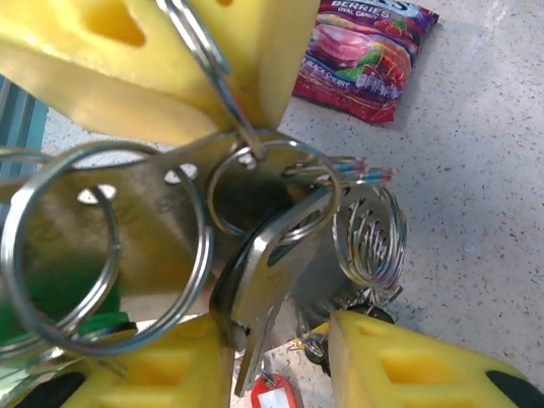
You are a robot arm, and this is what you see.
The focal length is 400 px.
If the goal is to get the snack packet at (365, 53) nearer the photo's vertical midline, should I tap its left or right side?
Right.
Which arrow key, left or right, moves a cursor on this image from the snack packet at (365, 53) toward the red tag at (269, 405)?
Left.
